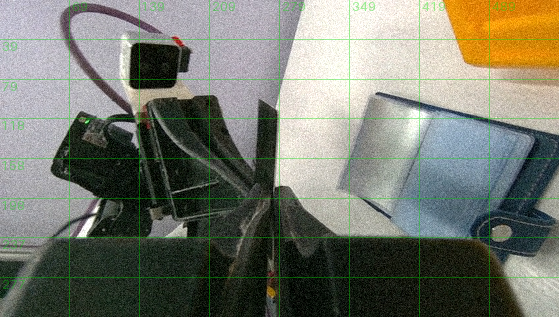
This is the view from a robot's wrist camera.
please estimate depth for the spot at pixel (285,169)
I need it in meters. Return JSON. {"result_m": 0.516}
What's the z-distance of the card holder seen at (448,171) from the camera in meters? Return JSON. {"result_m": 0.199}
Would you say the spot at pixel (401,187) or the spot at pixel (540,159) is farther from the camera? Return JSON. {"result": "spot at pixel (401,187)"}
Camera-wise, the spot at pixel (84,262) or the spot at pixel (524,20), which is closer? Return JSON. {"result": "spot at pixel (84,262)"}
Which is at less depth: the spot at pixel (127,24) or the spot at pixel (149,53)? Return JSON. {"result": "spot at pixel (149,53)"}
